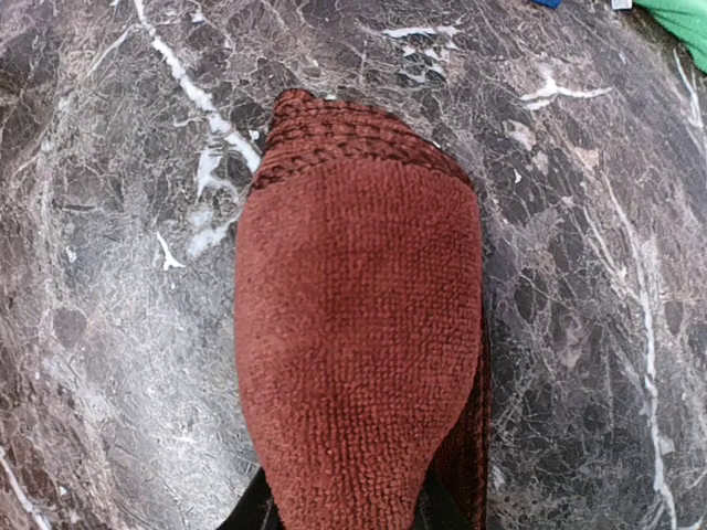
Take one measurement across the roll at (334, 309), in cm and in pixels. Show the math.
Real size ≈ 5.2 cm
Opposite edges: (235, 309), (483, 309)
Apparent size = 483 - 235 = 248 px
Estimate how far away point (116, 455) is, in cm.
10.8
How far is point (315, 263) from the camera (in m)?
0.068
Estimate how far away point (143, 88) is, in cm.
14.4
